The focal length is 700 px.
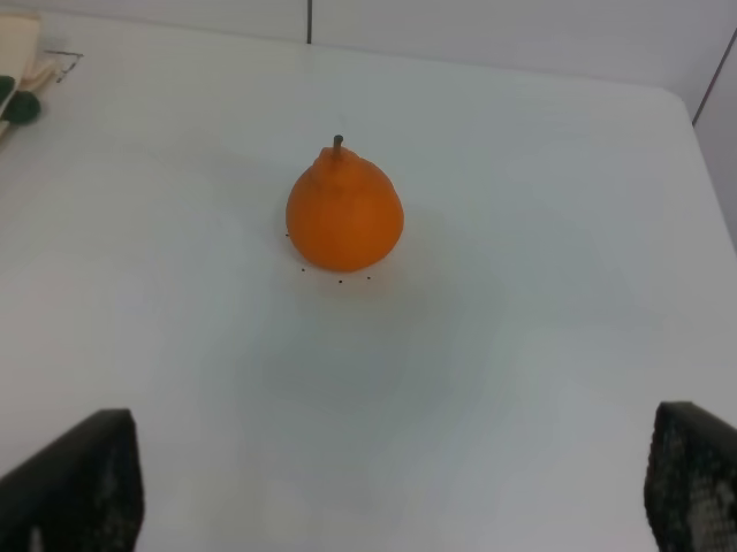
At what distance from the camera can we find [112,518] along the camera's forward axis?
0.349ft

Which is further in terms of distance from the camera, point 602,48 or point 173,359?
point 602,48

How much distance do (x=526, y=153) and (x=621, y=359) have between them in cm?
21.5

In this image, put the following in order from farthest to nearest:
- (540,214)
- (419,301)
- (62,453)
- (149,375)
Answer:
(540,214), (419,301), (149,375), (62,453)

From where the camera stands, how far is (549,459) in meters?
0.413

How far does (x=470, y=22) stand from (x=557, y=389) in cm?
38.0

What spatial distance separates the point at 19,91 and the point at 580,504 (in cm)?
51.6

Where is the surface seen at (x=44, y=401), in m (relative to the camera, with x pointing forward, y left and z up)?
(0.417, 0.192, -0.074)

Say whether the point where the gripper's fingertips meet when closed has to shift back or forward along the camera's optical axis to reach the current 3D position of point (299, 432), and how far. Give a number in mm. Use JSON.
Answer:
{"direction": "forward", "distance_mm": 293}

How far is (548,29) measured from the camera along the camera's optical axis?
0.661 meters

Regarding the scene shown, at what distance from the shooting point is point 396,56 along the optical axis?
69.1 centimetres

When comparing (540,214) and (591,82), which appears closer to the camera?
(540,214)

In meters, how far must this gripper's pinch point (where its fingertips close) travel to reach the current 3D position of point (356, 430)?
0.303

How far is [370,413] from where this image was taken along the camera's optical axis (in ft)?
1.396

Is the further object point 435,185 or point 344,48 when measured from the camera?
point 344,48

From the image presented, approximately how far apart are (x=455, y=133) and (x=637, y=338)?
24.2cm

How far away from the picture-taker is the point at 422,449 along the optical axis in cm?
41.2

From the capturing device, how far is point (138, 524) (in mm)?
119

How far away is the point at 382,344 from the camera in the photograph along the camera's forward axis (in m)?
0.461

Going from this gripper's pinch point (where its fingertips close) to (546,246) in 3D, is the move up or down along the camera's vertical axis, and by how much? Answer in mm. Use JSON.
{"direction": "up", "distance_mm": 53}

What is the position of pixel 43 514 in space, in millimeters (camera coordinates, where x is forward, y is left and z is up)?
(86, 40, -29)

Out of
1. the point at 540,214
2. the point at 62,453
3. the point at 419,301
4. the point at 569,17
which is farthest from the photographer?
the point at 569,17

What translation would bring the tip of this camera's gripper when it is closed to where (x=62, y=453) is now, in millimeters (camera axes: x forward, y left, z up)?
(-22, 45, 5)

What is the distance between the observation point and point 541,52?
2.224ft

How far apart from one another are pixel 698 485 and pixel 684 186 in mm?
537

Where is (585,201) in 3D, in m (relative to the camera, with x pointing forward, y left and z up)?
(0.567, -0.173, 0.061)

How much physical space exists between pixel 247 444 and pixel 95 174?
0.885ft
